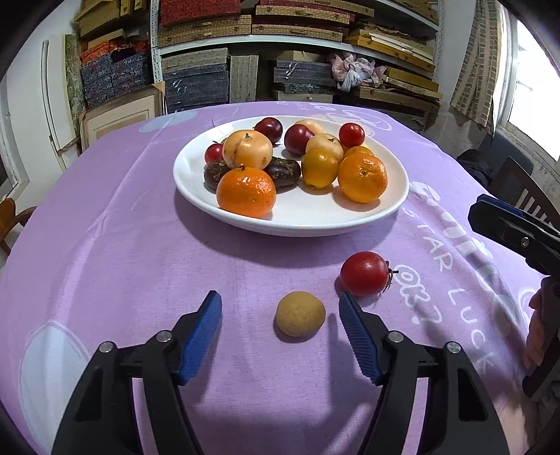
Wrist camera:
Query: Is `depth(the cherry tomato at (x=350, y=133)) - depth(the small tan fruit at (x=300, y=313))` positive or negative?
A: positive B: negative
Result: A
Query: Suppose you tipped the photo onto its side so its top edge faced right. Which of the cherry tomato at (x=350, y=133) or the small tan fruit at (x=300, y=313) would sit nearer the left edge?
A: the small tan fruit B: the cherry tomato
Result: A
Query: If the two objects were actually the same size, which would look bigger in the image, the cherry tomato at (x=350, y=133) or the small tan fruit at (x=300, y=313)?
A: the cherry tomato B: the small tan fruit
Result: B
